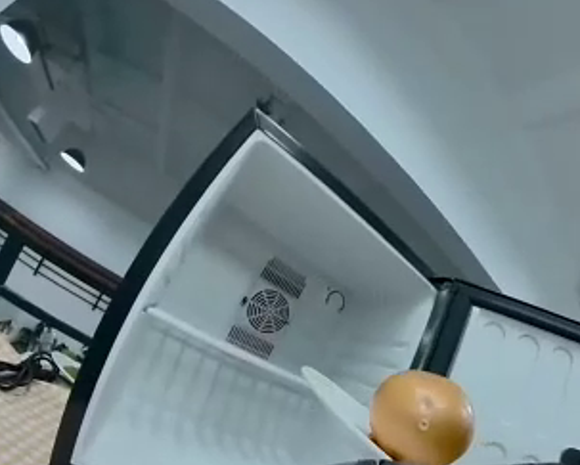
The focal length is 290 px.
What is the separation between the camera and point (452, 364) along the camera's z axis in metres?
0.35

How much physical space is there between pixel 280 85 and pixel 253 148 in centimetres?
137.6

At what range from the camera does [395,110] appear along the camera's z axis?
169.7 cm

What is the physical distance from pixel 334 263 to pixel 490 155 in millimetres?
2327

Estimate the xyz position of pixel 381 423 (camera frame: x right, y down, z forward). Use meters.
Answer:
(0.060, 0.135, 0.167)

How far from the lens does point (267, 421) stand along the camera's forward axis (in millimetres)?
499

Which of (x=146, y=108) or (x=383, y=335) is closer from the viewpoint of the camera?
(x=383, y=335)

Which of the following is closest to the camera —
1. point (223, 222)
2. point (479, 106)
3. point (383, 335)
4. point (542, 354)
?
point (542, 354)

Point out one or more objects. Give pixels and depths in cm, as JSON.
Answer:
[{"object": "orange food", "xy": [422, 416], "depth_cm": 15.3}]

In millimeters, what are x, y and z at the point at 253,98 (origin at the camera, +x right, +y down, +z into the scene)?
(-386, -1312, 2952)

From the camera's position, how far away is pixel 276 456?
461mm

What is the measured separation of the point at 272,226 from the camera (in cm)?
55.0

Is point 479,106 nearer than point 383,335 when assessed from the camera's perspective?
No

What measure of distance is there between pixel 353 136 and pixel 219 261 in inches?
51.71

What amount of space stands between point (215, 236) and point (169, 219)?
225 mm

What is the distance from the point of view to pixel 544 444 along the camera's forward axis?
0.23 m

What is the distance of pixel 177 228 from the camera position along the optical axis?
1.057 feet

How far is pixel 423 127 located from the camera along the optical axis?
5.887 feet
